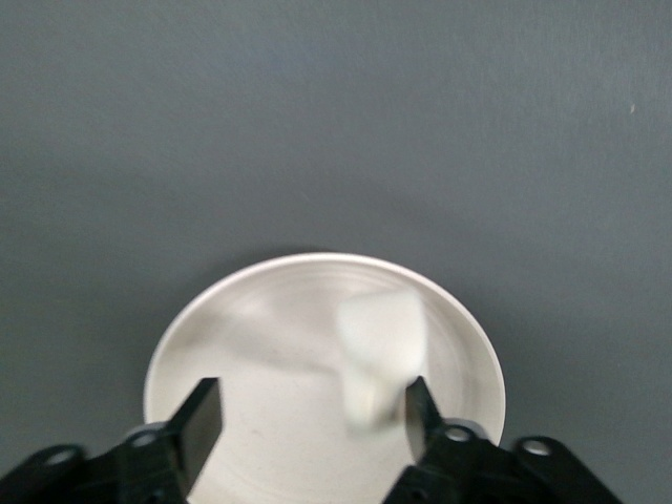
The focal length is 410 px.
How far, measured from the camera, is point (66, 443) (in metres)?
0.262

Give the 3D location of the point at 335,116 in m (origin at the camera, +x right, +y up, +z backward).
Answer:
(-0.002, 0.071, -0.204)

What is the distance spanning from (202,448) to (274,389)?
10.9 cm

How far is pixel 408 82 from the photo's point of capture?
19.9 cm

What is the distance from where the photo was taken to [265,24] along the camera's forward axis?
0.192 m

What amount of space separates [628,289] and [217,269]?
0.770ft

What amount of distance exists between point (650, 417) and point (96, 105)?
37.1cm

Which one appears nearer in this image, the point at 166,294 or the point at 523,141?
the point at 523,141

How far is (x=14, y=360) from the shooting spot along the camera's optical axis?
245 millimetres

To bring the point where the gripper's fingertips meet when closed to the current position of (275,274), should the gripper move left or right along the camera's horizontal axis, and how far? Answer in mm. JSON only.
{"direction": "left", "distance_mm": 22}

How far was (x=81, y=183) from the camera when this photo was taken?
0.214 metres

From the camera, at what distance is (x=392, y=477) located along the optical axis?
257 millimetres

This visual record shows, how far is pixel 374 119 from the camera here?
20.4 centimetres

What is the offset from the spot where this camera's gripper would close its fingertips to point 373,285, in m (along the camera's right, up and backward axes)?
(0.029, 0.047, -0.055)

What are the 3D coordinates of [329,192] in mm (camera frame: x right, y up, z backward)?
(-5, 34, -215)

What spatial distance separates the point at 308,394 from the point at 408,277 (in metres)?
0.094

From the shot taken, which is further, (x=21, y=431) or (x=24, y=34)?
(x=21, y=431)

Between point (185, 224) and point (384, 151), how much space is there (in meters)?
0.114

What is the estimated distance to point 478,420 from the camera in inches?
9.20

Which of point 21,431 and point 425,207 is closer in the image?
point 425,207

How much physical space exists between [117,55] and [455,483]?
0.226 m

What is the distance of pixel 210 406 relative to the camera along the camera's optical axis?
0.471 ft

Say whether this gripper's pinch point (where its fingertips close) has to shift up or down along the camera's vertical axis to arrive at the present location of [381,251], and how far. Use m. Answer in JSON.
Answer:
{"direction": "up", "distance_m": 0.065}

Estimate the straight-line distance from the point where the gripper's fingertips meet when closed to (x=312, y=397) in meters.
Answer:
0.080

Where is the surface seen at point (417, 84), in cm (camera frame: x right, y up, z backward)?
(3.8, 8.5, -20.0)
